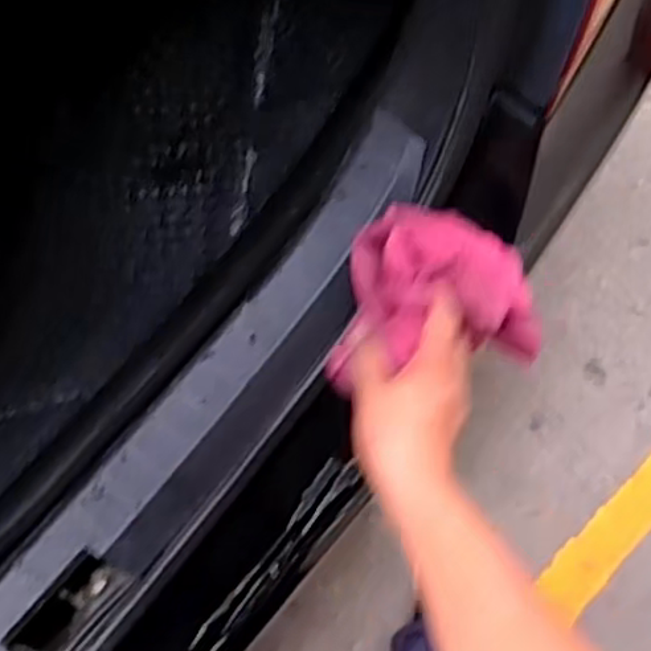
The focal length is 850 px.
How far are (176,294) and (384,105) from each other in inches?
11.65

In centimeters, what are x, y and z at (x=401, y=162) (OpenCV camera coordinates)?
(5.3, -11.3, 58.1)

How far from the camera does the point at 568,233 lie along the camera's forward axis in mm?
1293

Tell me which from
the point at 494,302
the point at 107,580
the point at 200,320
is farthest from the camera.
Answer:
the point at 200,320

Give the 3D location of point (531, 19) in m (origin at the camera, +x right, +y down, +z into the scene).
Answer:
(0.128, -0.191, 0.515)

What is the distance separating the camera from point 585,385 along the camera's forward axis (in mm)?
1284

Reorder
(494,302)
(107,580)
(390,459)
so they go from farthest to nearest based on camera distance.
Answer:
(107,580)
(494,302)
(390,459)

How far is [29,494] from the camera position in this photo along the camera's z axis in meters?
0.765

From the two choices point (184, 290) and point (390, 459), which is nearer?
point (390, 459)

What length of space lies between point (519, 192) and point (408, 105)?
0.329 ft

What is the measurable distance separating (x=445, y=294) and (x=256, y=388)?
146 millimetres

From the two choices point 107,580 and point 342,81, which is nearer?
point 107,580

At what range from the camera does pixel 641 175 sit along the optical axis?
1.306 m

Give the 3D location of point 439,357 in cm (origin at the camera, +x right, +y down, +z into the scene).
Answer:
(7.3, 2.1, 53.7)

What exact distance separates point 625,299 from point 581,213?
152 millimetres

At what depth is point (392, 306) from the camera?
21.74 inches

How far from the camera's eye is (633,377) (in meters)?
1.273

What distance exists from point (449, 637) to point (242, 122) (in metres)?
0.529

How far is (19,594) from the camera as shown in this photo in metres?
0.591

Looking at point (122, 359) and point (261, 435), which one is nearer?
point (261, 435)

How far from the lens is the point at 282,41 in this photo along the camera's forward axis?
0.806 meters

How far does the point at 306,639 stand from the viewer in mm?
1277

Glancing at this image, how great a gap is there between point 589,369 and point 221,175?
0.729m
